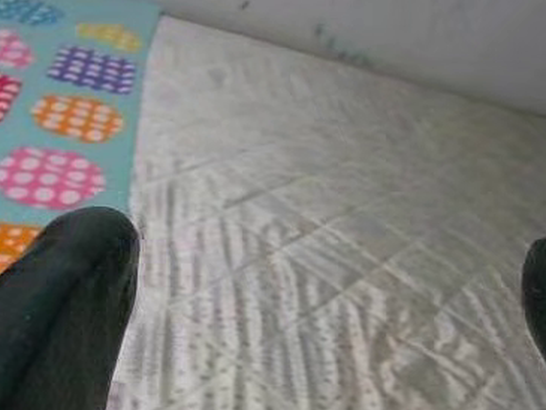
In camera coordinates, the point at <292, 65> has a depth of 1324mm.
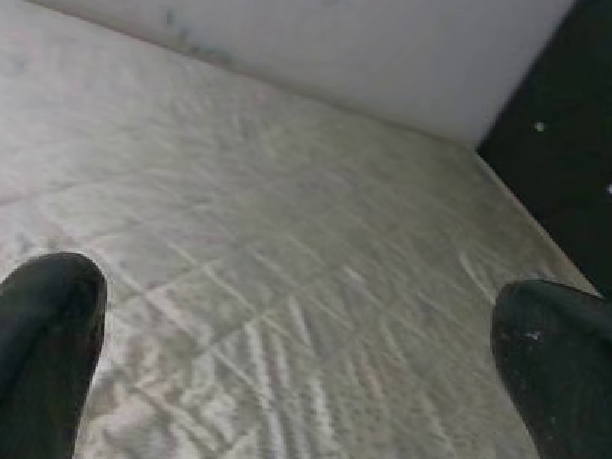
In camera coordinates, the point at <151, 203> has a depth of 793mm.
